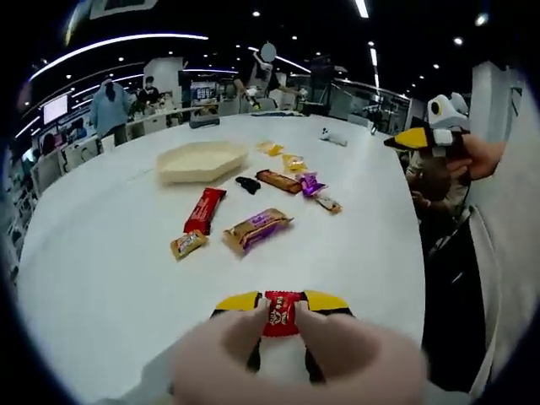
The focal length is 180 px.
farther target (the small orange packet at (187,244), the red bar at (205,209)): The red bar
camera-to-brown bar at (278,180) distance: 0.308 m
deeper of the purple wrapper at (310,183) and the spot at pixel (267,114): The spot at pixel (267,114)
